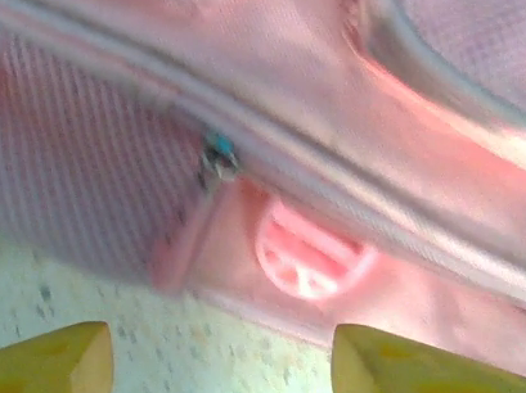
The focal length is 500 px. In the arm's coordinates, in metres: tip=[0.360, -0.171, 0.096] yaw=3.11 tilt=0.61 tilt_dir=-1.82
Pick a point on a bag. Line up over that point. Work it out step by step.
Bag: pixel (342, 53)
Going straight down, the gripper lands at: (185, 293)
Error right in the image ≈ 0.032 m
Error up in the image ≈ 0.065 m
Image right, in the arm's axes = (cos(yaw), sin(yaw)) = (cos(3.11), sin(3.11)) = (-1.000, 0.032)
Image up, in the arm's axes = (-sin(yaw), cos(yaw)) = (-0.032, -1.000)
Move = error right × image right + error up × image up = 0.032 × (-1.000, 0.032) + 0.065 × (-0.032, -1.000) = (-0.034, -0.064) m
Target = tip + move = (0.360, -0.171) + (-0.034, -0.064) = (0.326, -0.235) m
Length of the move = √((-0.034)² + (-0.064)²) = 0.072 m
Lined up before moving (within 0.02 m)? 0.072 ≥ 0.02, so no
